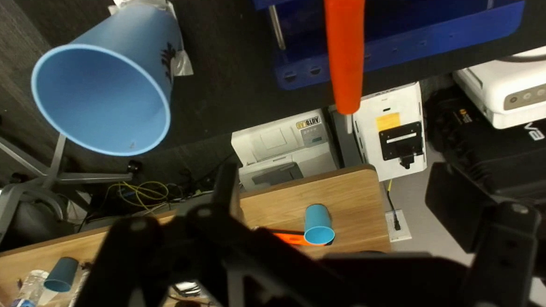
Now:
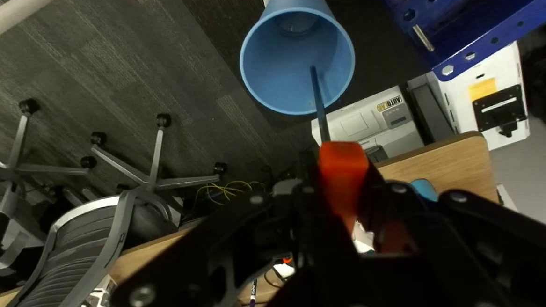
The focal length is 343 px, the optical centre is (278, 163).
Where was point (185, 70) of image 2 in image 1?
hidden
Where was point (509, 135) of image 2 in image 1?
[407, 166]
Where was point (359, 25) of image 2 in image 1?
[219, 59]
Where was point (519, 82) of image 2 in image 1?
[419, 120]
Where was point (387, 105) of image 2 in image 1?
[306, 123]
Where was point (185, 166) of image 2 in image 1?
[95, 160]
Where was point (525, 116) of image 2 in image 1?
[422, 151]
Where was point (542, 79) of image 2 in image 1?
[442, 118]
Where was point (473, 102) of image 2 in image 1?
[380, 132]
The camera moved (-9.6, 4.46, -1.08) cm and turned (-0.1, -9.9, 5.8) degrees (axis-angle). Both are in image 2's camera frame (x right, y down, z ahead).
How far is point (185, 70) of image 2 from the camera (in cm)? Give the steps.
Match in image 1: hidden, so can't triangulate
Estimated depth ~ 141.1 cm
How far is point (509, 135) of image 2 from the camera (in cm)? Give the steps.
Match in image 1: (407, 166)
Lens distortion: small
Without the rotation = (407, 166) rotated by (0.1, 9.9, -5.8) degrees = (480, 148)
Shift in x = 480 - 509 = -29 px
Pixels from centre = 480 - 278 = 202 px
Depth = (focal length * move right - pixels from centre * move ahead) / shift = (343 * (-9.6) - 202 * (-1.08)) / (-29) = (-3292.8 - (-218.16)) / (-29) = -3074.64 / (-29) = 106.0 cm
